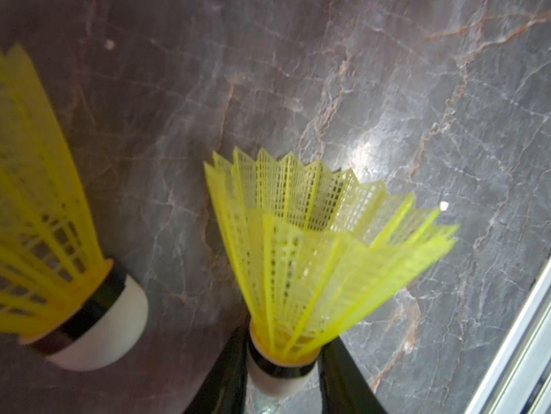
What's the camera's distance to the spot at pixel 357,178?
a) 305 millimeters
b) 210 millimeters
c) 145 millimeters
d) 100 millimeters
d) 100 millimeters
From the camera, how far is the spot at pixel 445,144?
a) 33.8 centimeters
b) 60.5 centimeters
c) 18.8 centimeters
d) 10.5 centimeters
d) 10.5 centimeters
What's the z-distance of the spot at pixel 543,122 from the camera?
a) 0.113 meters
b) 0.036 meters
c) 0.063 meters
a) 0.113 meters
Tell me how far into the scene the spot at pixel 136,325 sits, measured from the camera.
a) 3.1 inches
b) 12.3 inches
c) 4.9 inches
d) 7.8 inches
a) 3.1 inches
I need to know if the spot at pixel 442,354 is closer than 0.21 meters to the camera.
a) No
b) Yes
b) Yes
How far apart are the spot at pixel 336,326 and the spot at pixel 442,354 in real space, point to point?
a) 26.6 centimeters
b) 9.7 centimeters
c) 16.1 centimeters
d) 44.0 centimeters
b) 9.7 centimeters
